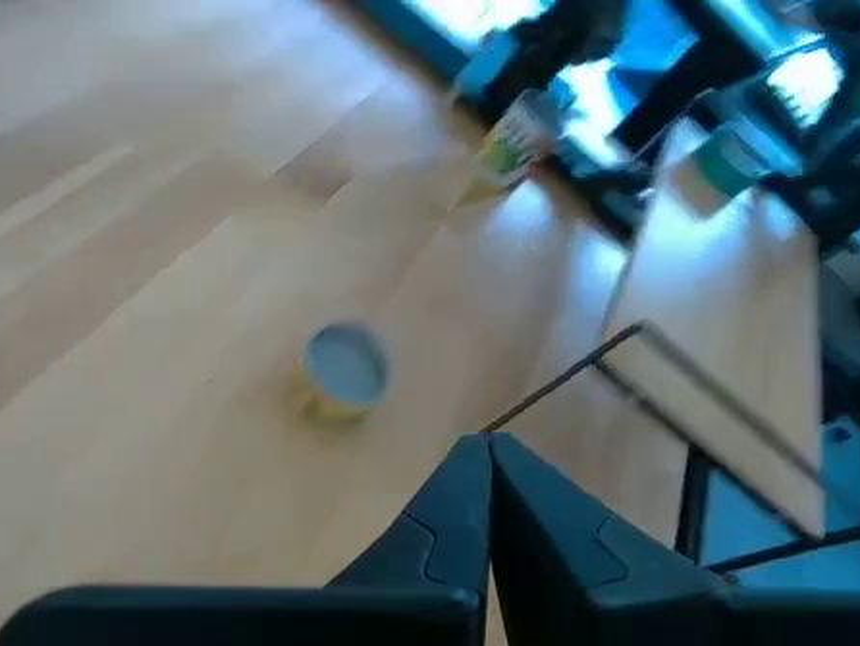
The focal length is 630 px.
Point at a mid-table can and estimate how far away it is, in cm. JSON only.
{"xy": [346, 367], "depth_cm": 43.4}
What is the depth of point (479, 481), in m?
0.085
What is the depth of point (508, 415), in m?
0.511
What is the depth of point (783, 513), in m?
0.400
